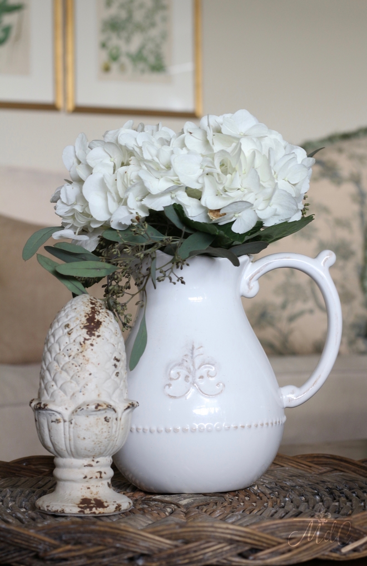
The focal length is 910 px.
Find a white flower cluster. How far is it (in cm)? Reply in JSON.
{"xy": [182, 175], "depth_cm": 82.4}
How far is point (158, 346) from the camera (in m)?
0.86
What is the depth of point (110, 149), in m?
0.86
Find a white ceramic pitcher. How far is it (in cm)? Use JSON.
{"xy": [214, 378], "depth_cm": 84.9}
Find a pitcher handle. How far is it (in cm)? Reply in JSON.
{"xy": [331, 308], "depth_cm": 91.3}
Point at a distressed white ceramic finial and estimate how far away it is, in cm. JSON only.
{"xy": [83, 407], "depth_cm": 74.8}
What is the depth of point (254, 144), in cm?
83.7
